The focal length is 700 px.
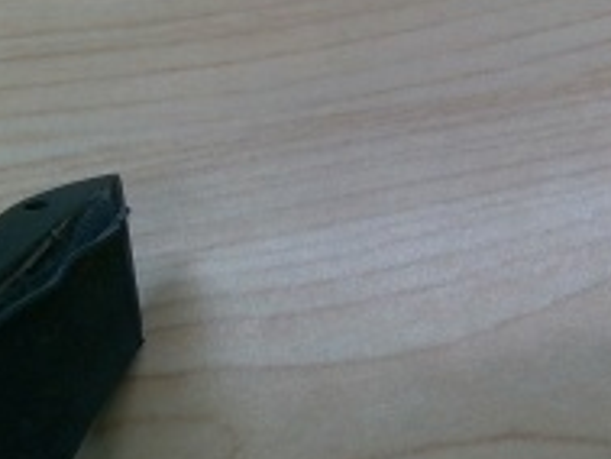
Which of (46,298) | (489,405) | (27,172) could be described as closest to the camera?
(46,298)

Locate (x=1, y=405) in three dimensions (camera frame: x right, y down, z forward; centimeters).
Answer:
(-2.7, 1.6, 6.9)

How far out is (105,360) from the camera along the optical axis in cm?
8.6

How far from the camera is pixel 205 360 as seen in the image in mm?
109

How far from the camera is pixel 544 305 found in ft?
0.34

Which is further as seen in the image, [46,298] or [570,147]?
[570,147]

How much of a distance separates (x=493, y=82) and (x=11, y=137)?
3.32 inches

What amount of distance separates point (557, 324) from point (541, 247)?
0.041 ft

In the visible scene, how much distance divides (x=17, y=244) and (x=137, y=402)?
0.04 meters

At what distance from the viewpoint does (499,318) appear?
0.10 metres

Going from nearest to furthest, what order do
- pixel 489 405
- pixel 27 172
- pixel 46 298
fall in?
pixel 46 298 → pixel 489 405 → pixel 27 172

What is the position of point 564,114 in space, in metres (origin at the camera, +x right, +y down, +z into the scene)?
(0.045, -0.020, 0.116)

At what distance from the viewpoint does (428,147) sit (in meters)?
0.12

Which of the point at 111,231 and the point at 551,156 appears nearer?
the point at 111,231

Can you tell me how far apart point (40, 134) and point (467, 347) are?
0.08m

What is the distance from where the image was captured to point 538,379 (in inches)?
3.97

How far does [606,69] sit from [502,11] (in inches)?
0.87

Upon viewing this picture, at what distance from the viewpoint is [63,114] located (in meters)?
0.13

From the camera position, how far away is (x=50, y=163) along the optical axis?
125 millimetres

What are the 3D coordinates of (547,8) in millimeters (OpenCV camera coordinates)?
(45, -41, 124)

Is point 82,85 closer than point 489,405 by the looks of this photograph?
No

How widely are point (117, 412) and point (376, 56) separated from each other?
72 mm

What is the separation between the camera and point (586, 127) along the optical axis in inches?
4.50
